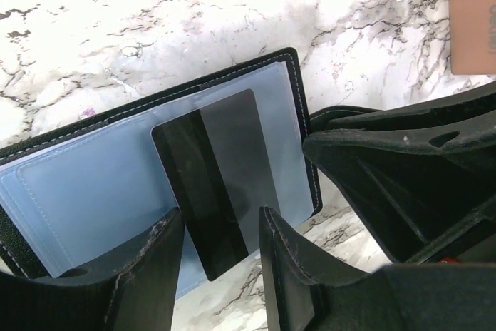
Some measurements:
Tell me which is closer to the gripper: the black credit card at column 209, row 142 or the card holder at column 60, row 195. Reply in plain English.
The black credit card.

